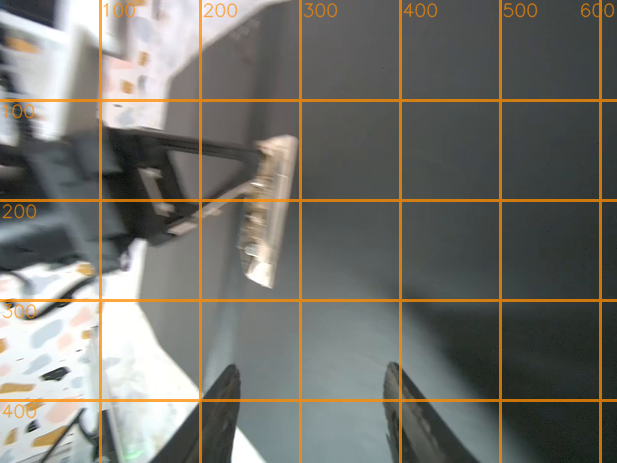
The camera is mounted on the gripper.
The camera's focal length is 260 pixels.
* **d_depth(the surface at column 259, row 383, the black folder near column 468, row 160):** 7.5cm
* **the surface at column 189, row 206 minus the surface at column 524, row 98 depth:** 7.7cm
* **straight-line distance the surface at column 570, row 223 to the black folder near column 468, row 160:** 3.9cm
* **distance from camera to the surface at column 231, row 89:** 23.4cm
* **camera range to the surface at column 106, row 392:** 45.1cm
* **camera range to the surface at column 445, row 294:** 10.6cm
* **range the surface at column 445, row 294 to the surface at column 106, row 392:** 58.0cm
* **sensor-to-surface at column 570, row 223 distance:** 8.3cm
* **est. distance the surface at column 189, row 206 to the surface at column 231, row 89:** 12.3cm
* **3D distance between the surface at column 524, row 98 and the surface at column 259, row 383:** 20.3cm
